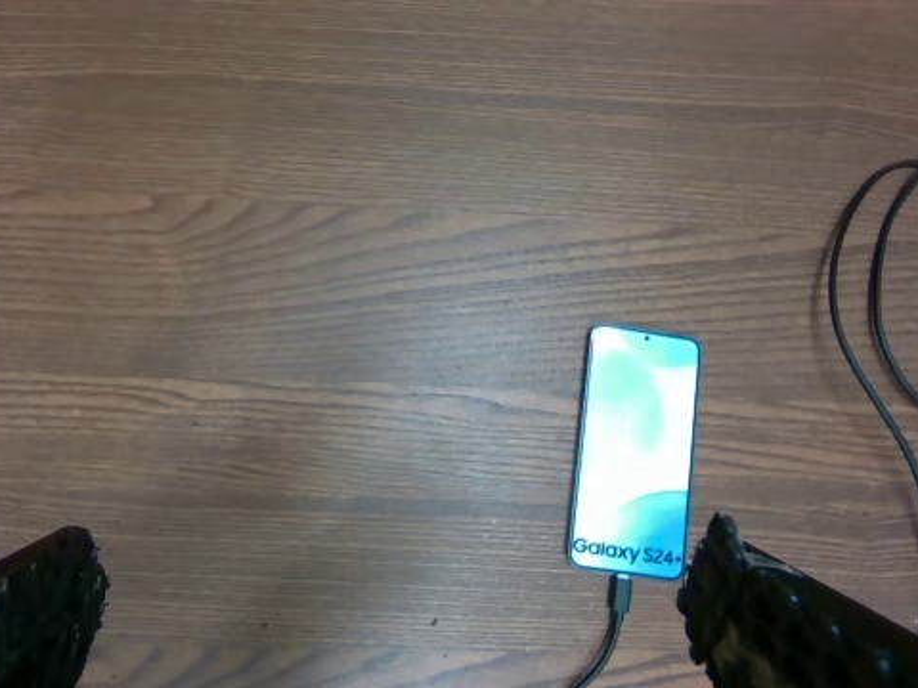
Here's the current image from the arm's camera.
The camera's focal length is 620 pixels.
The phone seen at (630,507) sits 34.0 cm from the gripper's fingertips.
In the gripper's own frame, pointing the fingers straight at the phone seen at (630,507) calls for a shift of 14.4 cm to the right and 19.5 cm down.
